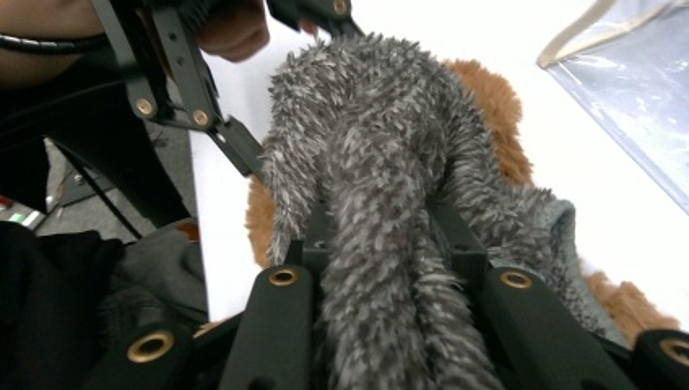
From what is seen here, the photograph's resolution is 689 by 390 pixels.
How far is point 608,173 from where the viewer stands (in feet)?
0.753

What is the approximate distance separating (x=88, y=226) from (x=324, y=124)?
4.458 feet

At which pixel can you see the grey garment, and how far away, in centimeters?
(382, 244), 7.4 centimeters

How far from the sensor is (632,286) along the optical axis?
19.3cm

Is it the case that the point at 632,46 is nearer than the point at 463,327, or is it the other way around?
the point at 463,327

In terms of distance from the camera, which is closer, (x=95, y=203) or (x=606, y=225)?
(x=606, y=225)

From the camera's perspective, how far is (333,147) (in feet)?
0.328

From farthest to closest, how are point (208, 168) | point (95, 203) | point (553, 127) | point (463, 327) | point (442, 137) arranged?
point (95, 203), point (208, 168), point (553, 127), point (442, 137), point (463, 327)

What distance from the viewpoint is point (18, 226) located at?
305mm

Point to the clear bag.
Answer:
(634,98)

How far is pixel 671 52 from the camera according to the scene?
26.5 cm

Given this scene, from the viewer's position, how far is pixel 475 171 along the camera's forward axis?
4.88 inches

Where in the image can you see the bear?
[488, 104]

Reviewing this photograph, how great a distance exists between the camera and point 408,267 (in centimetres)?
7.6

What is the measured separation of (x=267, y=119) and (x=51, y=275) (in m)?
0.203

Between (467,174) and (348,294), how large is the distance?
74 millimetres

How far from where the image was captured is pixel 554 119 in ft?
0.844

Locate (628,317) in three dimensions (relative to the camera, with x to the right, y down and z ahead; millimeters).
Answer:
(147, 64, 182)

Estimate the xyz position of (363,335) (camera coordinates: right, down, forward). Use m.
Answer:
(0.003, 0.024, 0.061)

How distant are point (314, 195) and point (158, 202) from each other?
452mm
